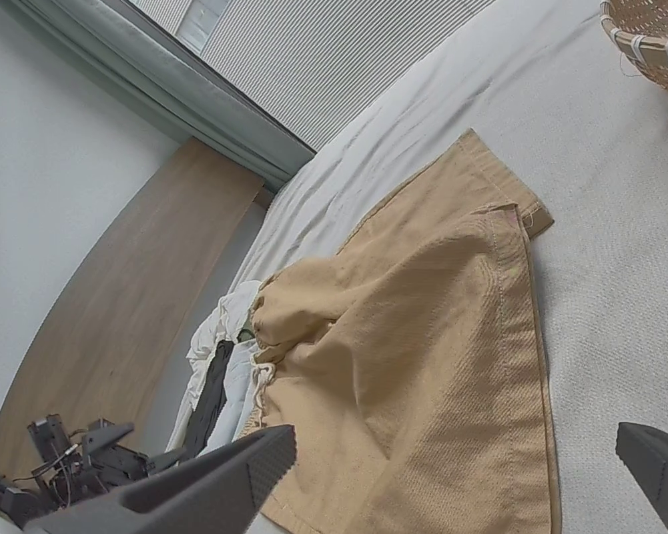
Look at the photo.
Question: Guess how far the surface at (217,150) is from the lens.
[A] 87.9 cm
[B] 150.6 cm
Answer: B

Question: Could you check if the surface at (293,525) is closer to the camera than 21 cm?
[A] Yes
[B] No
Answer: B

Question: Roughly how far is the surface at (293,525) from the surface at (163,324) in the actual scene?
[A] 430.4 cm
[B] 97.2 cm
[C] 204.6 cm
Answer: B

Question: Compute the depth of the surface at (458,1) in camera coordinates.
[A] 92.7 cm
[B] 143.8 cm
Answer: A

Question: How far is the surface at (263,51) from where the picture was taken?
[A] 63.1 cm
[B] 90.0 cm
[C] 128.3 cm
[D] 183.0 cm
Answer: C

